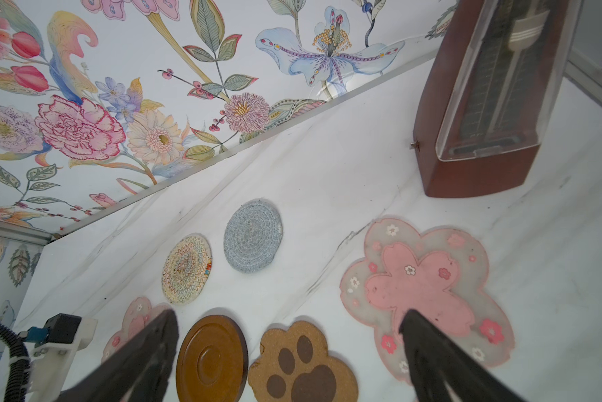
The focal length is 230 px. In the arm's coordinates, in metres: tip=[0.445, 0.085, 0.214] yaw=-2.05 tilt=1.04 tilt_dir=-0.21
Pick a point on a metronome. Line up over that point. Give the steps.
Metronome: pixel (480, 105)
Going straight down, the gripper lands at: (358, 327)
Error right in the image ≈ 0.136 m
Error up in the image ≈ 0.145 m
Image right, in the arm's axes = (cos(yaw), sin(yaw)) = (cos(-2.05), sin(-2.05)) = (-0.461, -0.887)
Image up, in the arm's axes = (-sin(yaw), cos(yaw)) = (0.887, -0.461)
Move = error right · image right + error up · image up = 0.136 · (-0.461, -0.887) + 0.145 · (0.887, -0.461) = (0.066, -0.187) m
New position = tip + move = (0.445, 0.085) + (0.066, -0.187) = (0.511, -0.102) m
Distance to move = √(0.066² + (-0.187)²) = 0.198 m
Lined up to begin with (within 0.02 m)? 0.198 ≥ 0.02, so no
